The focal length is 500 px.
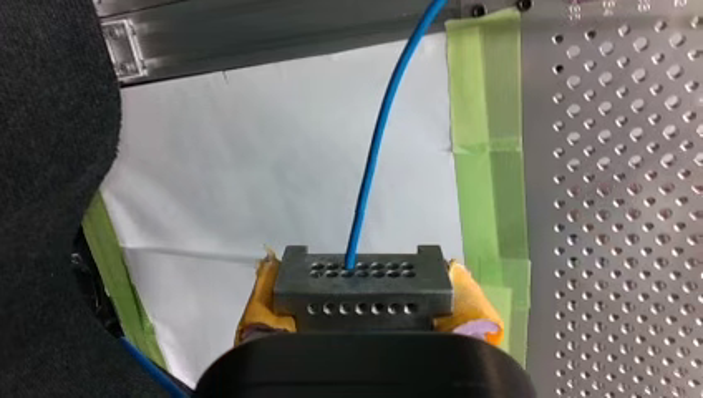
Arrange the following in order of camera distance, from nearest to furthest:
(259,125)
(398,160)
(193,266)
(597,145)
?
1. (597,145)
2. (398,160)
3. (259,125)
4. (193,266)

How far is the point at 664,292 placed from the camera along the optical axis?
14.97 inches

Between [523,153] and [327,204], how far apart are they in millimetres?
171

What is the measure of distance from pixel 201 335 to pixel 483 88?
41.0 centimetres

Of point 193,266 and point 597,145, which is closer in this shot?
point 597,145

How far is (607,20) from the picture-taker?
1.056ft

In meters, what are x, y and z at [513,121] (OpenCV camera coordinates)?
(0.116, -0.066, 0.364)

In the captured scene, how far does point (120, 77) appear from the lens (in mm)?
461

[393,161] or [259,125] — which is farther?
[259,125]

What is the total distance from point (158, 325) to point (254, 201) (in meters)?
0.227

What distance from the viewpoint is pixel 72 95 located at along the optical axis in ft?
1.331

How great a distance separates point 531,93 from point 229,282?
1.131ft

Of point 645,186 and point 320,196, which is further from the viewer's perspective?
point 320,196

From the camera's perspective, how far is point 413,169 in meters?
0.403

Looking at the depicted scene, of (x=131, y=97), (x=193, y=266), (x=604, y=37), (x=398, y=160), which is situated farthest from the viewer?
(x=193, y=266)

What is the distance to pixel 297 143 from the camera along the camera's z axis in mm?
431

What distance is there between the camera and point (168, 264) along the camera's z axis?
1.773ft

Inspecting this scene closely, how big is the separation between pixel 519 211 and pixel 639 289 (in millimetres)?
108

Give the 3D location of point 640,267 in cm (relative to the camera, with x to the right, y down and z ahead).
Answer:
(21.6, 4.1, 37.8)

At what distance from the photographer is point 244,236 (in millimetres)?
494

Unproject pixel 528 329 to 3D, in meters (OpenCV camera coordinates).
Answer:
(0.149, 0.099, 0.428)

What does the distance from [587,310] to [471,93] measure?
19.9 cm

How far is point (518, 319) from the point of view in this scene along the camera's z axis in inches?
16.82
